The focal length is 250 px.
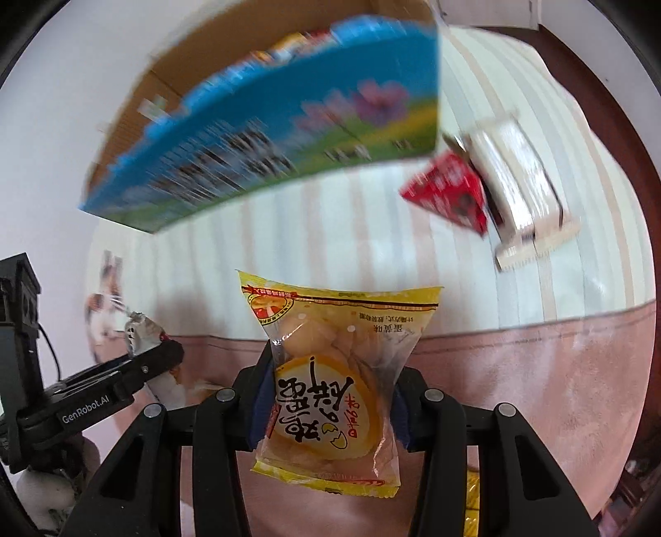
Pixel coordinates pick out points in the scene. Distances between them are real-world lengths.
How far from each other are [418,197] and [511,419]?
0.147 m

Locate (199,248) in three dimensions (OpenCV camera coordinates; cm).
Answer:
(-12.7, -2.9, 22.8)

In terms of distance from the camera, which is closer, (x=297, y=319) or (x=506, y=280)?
(x=297, y=319)

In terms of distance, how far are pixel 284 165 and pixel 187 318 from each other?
182mm

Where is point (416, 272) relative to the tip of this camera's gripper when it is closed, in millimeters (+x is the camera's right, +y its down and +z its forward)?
(57, -40, 32)

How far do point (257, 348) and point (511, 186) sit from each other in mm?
232

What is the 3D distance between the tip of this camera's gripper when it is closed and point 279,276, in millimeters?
85

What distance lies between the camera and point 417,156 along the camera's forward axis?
0.536 feet

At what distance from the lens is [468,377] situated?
141mm

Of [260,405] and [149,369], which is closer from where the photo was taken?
[260,405]

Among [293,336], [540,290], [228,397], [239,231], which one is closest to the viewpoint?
[228,397]

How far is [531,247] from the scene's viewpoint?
0.428 ft

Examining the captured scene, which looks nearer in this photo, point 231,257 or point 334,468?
point 334,468

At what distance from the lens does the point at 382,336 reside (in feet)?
0.303

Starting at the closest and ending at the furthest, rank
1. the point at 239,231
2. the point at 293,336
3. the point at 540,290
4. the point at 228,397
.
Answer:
the point at 228,397 < the point at 293,336 < the point at 540,290 < the point at 239,231

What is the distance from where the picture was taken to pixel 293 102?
10.6 centimetres

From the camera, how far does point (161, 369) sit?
153 mm

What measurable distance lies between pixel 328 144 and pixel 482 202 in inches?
4.36

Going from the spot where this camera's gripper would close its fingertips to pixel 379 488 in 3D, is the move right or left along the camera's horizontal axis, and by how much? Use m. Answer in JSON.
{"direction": "right", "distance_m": 0.022}

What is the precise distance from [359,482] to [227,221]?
219 millimetres

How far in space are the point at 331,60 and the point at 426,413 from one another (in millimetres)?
141

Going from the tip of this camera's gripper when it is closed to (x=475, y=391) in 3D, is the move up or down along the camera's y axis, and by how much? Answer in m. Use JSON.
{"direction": "down", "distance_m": 0.039}

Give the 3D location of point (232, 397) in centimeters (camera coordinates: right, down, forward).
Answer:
(-3.3, 4.0, 7.6)

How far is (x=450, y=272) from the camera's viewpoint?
15.3 centimetres

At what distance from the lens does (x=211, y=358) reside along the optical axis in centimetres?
22.5

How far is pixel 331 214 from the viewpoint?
0.600 ft

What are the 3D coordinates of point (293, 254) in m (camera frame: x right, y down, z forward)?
(-0.026, -0.018, 0.191)
